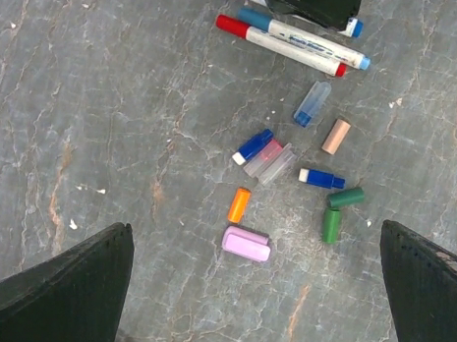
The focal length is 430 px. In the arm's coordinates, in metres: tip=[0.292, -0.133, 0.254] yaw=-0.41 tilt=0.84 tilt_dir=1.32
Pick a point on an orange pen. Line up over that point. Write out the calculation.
Orange pen: at (243, 194)
Going straight down, the gripper lands at: (303, 182)
Error right in the picture: about -0.054 m
Error up in the picture: about -0.011 m
Picture right, in the arm's axes = (cos(yaw), sin(yaw)) = (cos(-0.41), sin(-0.41)) = (0.917, -0.399)
Picture up, in the arm's axes = (-sin(yaw), cos(yaw)) = (0.399, 0.917)
Move = error right * picture right + error up * picture up = -0.054 * (0.917, -0.399) + (-0.011) * (0.399, 0.917) = (-0.054, 0.011) m
New position = tip + move = (0.292, -0.133) + (-0.054, 0.011) = (0.238, -0.122) m
Length of the move = sqrt((-0.054)^2 + 0.011^2) = 0.055 m
Lined up to begin with (within 0.02 m)? 0.055 >= 0.02, so no
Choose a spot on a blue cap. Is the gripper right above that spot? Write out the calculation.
Blue cap: at (255, 18)
Going straight down, the gripper lands at: (303, 182)
Error right in the picture: about -0.042 m
Error up in the picture: about 0.144 m
Picture right, in the arm's axes = (cos(yaw), sin(yaw)) = (cos(-0.41), sin(-0.41)) = (0.917, -0.399)
Picture up, in the arm's axes = (-sin(yaw), cos(yaw)) = (0.399, 0.917)
Move = error right * picture right + error up * picture up = -0.042 * (0.917, -0.399) + 0.144 * (0.399, 0.917) = (0.019, 0.149) m
New position = tip + move = (0.292, -0.133) + (0.019, 0.149) = (0.311, 0.016) m
Length of the move = sqrt(0.019^2 + 0.149^2) = 0.150 m
Lined up (within 0.02 m)? 0.150 >= 0.02, so no
